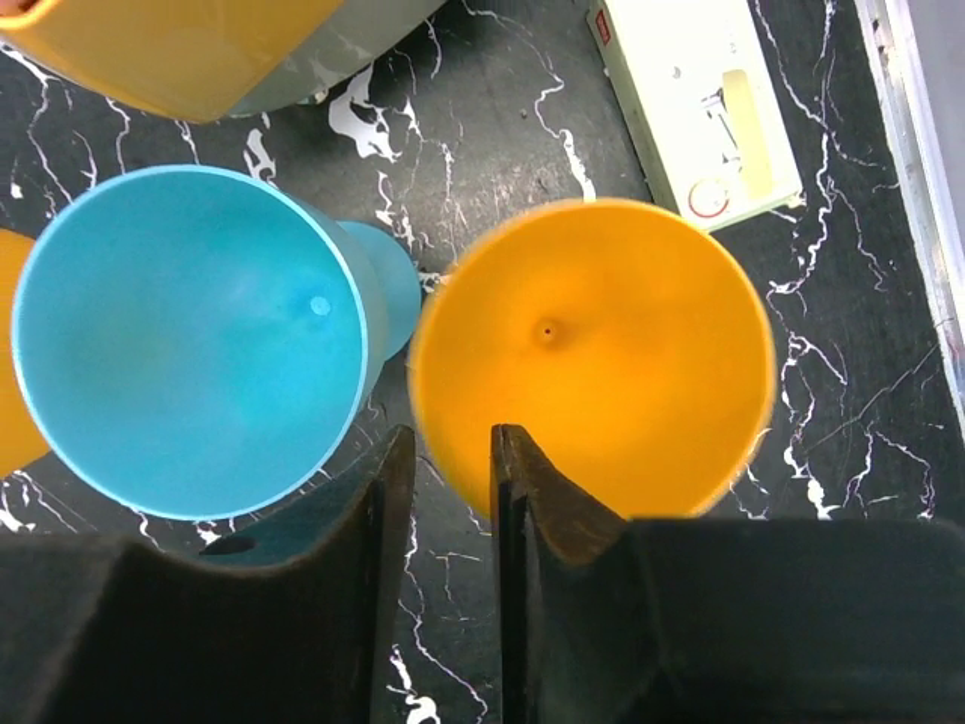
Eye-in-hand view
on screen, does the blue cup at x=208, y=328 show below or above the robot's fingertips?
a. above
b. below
a
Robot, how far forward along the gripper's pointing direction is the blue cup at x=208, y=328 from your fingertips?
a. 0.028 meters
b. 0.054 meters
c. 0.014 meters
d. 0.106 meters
b
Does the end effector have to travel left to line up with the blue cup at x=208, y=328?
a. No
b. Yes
b
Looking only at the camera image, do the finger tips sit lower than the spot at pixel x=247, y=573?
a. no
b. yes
a
